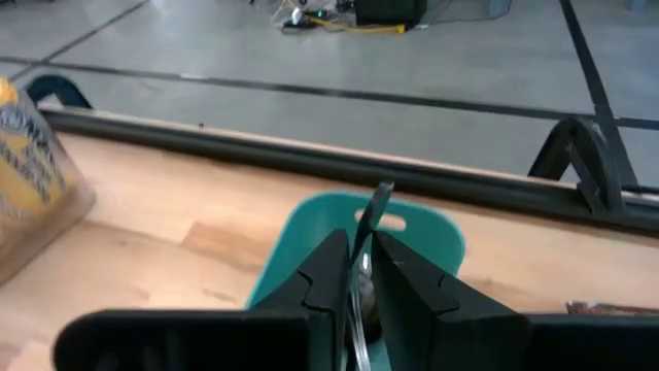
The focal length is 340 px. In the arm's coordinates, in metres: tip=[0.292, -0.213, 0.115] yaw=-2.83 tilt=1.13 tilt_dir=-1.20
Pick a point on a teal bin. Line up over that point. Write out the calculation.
Teal bin: pixel (422, 236)
Where the gripper would land: (370, 359)
Offset right in the image ≈ 0.039 m
Offset up in the image ≈ 0.062 m
Image right, in the arm's axes = (cos(yaw), sin(yaw)) = (cos(-2.83), sin(-2.83)) = (-0.952, -0.307)
Image up, in the arm's axes = (-sin(yaw), cos(yaw)) = (0.307, -0.952)
Move = offset right × image right + offset up × image up = 0.039 × (-0.952, -0.307) + 0.062 × (0.307, -0.952) = (-0.018, -0.071) m
Target = tip + move = (0.292, -0.213) + (-0.018, -0.071) = (0.274, -0.284) m
Distance to move = √((-0.018)² + (-0.071)²) = 0.073 m
Lined up to begin with (within 0.02 m)? 0.073 ≥ 0.02, so no
